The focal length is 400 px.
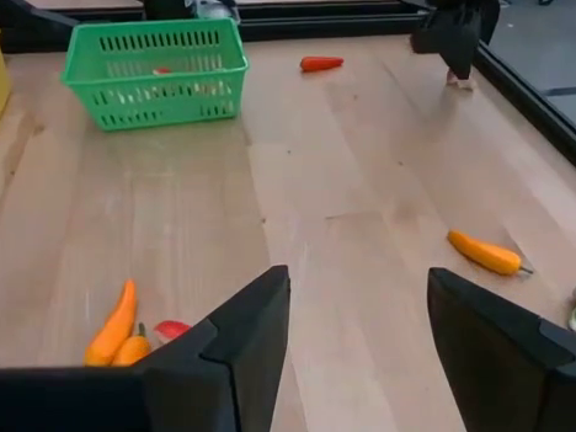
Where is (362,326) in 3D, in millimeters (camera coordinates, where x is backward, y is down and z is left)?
(-249, 70, -48)

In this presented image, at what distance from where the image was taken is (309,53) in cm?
49.7

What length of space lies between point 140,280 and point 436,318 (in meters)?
0.224

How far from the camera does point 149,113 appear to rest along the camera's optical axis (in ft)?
1.219

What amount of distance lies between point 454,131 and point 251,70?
0.237 metres

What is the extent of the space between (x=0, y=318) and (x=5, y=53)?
0.359m

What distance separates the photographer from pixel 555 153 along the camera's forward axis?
1.222ft

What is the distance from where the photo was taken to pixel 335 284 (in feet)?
0.889

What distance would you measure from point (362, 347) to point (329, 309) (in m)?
0.032

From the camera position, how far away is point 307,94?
17.05 inches

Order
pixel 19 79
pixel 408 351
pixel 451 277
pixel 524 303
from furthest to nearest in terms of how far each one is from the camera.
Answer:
1. pixel 19 79
2. pixel 524 303
3. pixel 408 351
4. pixel 451 277

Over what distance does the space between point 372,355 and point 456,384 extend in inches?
6.31

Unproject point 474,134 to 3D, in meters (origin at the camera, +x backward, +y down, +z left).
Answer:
(-0.389, -0.083, -0.190)

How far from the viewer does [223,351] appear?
0.063 meters

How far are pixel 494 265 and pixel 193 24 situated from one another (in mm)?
365

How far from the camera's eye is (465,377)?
0.080m

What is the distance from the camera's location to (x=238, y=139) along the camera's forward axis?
0.377 m

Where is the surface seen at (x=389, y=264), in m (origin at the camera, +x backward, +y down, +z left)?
(-0.282, 0.034, -0.073)

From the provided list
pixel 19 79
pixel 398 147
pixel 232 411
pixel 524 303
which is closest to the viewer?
pixel 232 411

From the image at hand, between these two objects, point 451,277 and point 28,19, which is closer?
point 451,277

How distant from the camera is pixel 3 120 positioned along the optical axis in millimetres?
390

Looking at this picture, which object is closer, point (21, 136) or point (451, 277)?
point (451, 277)

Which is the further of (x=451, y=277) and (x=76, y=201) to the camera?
(x=76, y=201)
